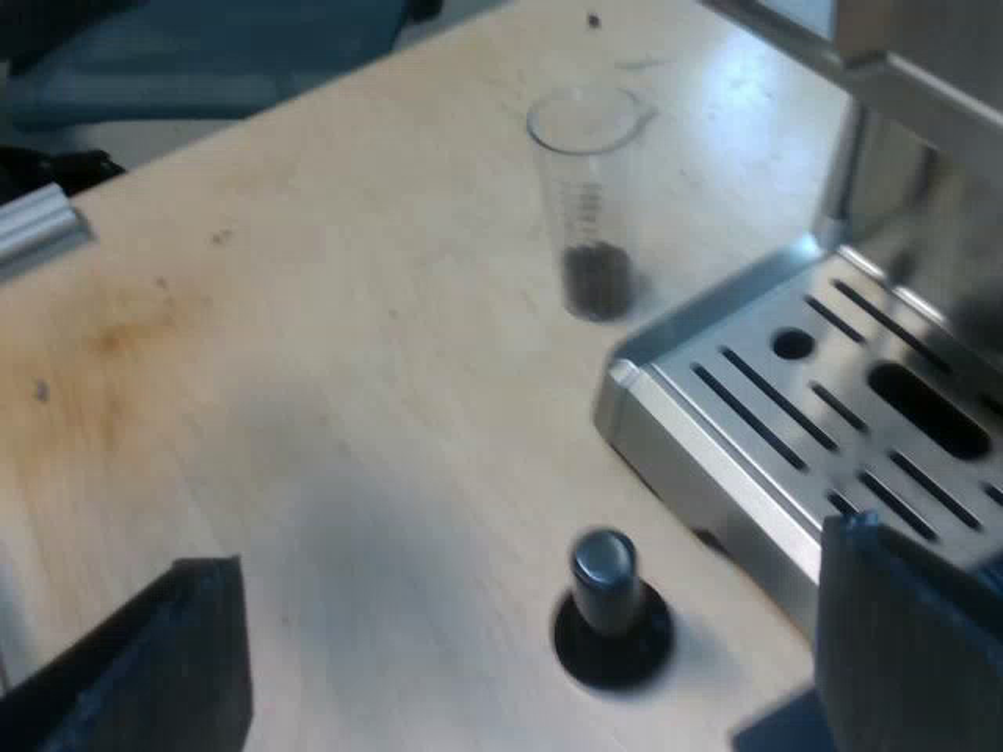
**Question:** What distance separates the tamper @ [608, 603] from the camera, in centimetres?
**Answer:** ~35.1 cm.

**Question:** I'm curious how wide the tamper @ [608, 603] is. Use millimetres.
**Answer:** ~45 mm.

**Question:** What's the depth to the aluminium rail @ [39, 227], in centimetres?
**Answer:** ~59.3 cm.

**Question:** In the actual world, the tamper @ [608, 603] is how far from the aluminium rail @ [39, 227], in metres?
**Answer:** ~0.444 m.

